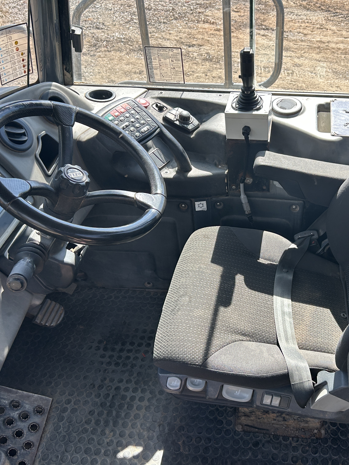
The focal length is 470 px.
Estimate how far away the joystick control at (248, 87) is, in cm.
128.5
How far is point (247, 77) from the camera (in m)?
1.351
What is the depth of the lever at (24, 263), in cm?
109.0
